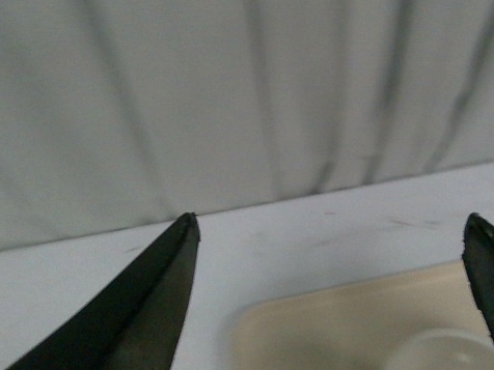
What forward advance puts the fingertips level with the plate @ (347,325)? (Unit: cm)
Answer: 13.9 centimeters.
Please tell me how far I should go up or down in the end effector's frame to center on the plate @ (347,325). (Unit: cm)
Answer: Down: 24.6 centimeters.
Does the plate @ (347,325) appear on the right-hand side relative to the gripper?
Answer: Yes.
